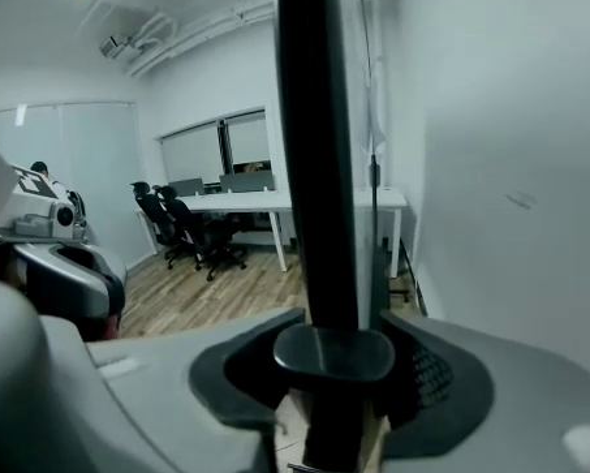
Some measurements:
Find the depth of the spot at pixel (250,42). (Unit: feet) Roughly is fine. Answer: approximately 6 feet
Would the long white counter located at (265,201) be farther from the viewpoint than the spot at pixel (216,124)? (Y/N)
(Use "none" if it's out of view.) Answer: N
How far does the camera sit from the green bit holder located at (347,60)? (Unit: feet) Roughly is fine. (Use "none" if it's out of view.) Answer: none
